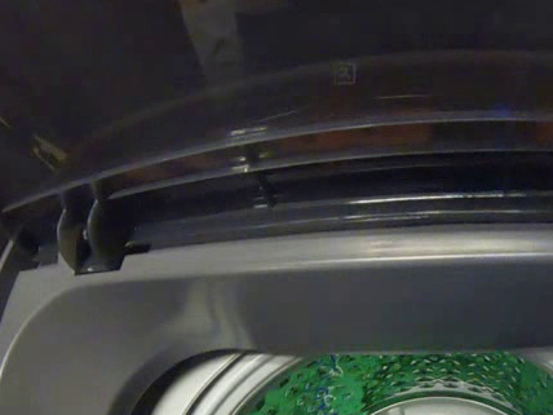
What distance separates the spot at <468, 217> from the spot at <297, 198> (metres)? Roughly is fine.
The distance is about 0.05m.

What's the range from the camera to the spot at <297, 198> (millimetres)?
The spot at <297, 198> sits about 139mm away.

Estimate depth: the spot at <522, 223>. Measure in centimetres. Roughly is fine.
Around 10cm.

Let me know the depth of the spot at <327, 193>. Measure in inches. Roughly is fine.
About 5in.

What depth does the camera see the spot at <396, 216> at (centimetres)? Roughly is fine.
Approximately 12cm.

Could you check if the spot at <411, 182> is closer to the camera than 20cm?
yes

